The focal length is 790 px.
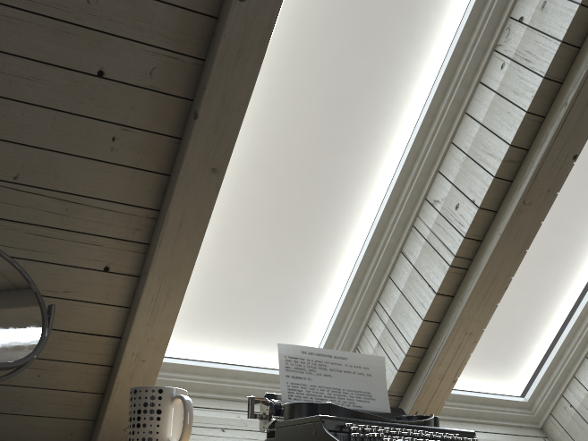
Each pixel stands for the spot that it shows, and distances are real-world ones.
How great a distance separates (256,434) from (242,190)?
19.8 inches

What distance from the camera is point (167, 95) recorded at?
116cm

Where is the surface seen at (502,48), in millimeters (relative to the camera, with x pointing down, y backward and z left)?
(-308, -1453, -375)

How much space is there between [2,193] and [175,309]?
0.33 m

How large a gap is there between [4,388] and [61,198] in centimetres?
37

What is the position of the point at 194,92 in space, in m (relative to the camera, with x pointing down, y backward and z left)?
(-0.19, -1.17, 0.15)

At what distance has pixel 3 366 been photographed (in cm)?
95

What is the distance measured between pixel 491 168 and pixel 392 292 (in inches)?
13.9

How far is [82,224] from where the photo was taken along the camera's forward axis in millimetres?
1207

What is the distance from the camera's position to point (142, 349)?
4.26ft

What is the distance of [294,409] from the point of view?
1.26 m

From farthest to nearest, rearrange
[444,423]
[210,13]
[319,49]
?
[444,423], [319,49], [210,13]

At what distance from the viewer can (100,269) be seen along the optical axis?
1.25m

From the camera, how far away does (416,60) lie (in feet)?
5.05

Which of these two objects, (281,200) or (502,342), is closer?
(281,200)

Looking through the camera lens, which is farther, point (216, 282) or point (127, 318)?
point (216, 282)

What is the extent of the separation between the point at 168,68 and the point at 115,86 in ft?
0.26

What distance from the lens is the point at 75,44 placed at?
1083 mm

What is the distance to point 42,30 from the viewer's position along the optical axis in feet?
3.49

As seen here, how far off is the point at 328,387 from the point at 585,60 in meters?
0.71

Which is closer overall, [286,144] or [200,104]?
[200,104]

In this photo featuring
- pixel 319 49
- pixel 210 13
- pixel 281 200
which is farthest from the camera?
pixel 281 200

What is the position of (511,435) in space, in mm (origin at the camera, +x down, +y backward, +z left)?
(542, -1963, -548)
